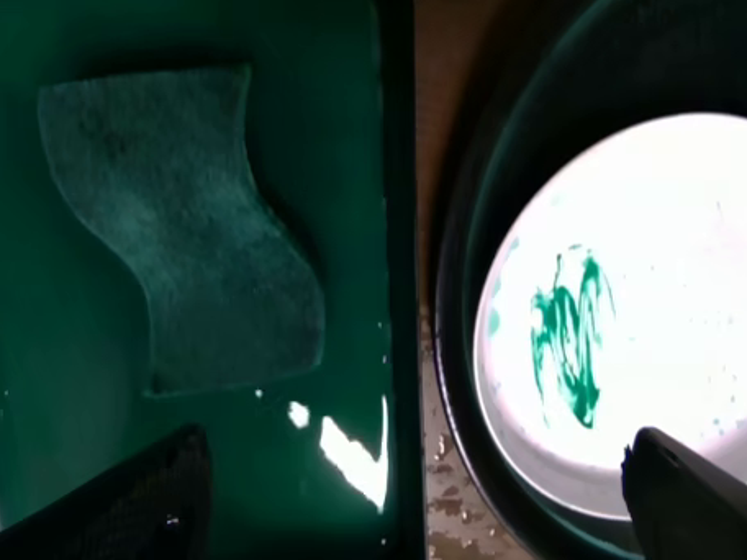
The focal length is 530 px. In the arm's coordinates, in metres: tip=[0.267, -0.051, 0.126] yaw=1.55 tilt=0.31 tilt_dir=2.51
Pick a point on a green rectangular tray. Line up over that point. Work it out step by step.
Green rectangular tray: at (25, 300)
Going straight down, the gripper lands at: (359, 280)
Error right in the picture ≈ -0.132 m
Error up in the picture ≈ -0.006 m
Picture right, in the arm's axes = (cos(yaw), sin(yaw)) = (cos(1.55), sin(1.55)) = (0.021, 1.000)
Picture up, in the arm's axes = (-sin(yaw), cos(yaw)) = (-1.000, 0.021)
Move = error right × picture right + error up × picture up = -0.132 × (0.021, 1.000) + (-0.006) × (-1.000, 0.021) = (0.003, -0.132) m
New position = tip + move = (0.267, -0.051) + (0.003, -0.132) = (0.270, -0.183) m
Distance to move = √(0.003² + (-0.132)²) = 0.132 m
Already lined up (within 0.02 m)? 0.132 ≥ 0.02, so no
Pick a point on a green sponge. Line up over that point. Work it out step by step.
Green sponge: at (141, 131)
Going straight down, the gripper lands at: (359, 280)
Error right in the picture ≈ -0.074 m
Error up in the picture ≈ 0.058 m
Picture right, in the arm's axes = (cos(yaw), sin(yaw)) = (cos(1.55), sin(1.55)) = (0.021, 1.000)
Picture up, in the arm's axes = (-sin(yaw), cos(yaw)) = (-1.000, 0.021)
Move = error right × picture right + error up × picture up = -0.074 × (0.021, 1.000) + 0.058 × (-1.000, 0.021) = (-0.060, -0.073) m
New position = tip + move = (0.267, -0.051) + (-0.060, -0.073) = (0.207, -0.124) m
Distance to move = √((-0.060)² + (-0.073)²) = 0.094 m
Already lined up (within 0.02 m)? 0.094 ≥ 0.02, so no
